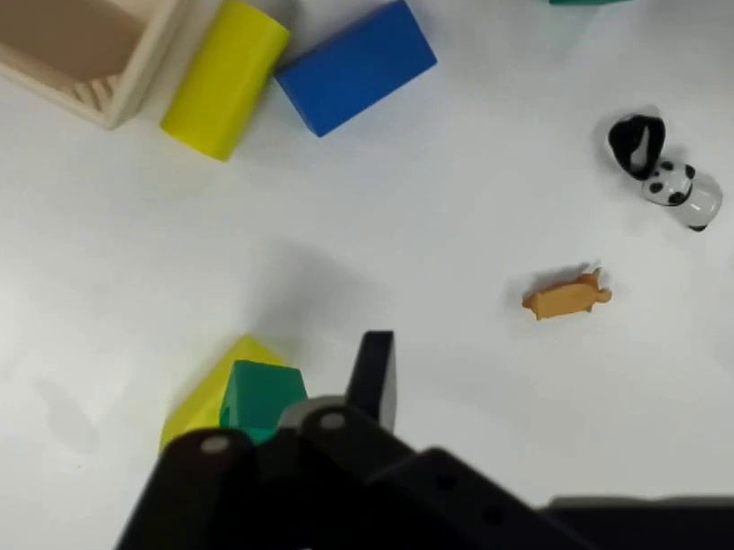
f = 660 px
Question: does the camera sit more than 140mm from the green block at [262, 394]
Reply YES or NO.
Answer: YES

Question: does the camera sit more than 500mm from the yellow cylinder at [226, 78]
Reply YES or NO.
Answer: NO

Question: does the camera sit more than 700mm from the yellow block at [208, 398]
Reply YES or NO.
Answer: NO

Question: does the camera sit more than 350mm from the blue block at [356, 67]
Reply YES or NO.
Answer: NO

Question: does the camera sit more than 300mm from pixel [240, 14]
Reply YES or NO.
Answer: NO

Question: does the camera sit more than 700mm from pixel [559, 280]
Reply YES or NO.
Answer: NO

